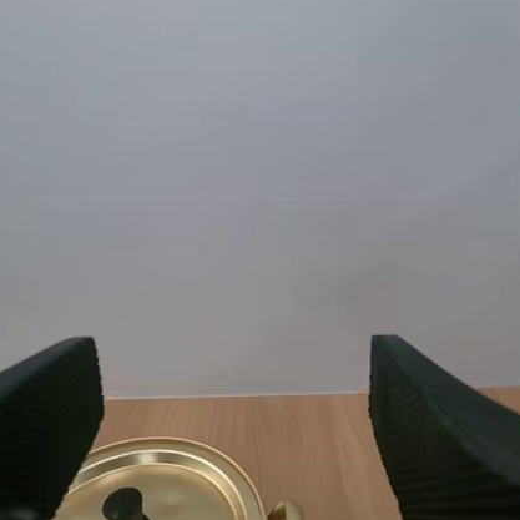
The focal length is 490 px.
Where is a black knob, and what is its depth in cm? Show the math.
Position in the image: (124, 513)
Opposite edges: (102, 511), (142, 511)
Apparent size = 142 − 102 = 40 px
Real size ≈ 2.2 cm
Distance from the camera = focal length × real size ÷ apparent size = 490 × 2.2 ÷ 40 = 26.9 cm
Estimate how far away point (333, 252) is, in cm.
48.1
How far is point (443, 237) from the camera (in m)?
0.479
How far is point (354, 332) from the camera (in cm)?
51.2
